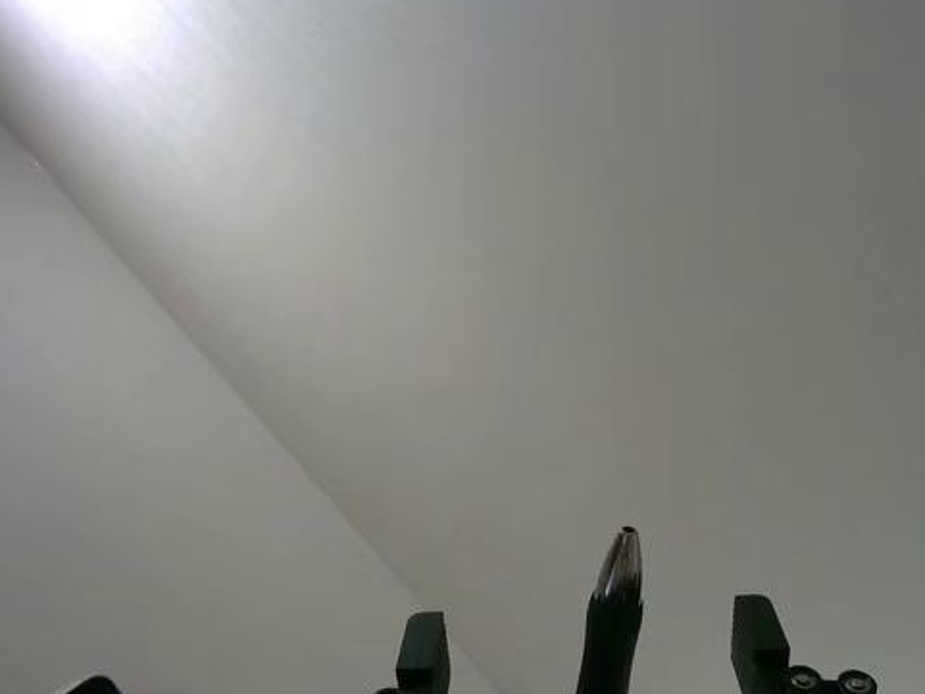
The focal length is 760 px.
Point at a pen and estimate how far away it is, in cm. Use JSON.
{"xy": [608, 643], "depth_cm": 16.2}
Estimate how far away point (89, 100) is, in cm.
73.6
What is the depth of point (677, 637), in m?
0.607
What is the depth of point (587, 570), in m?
0.636
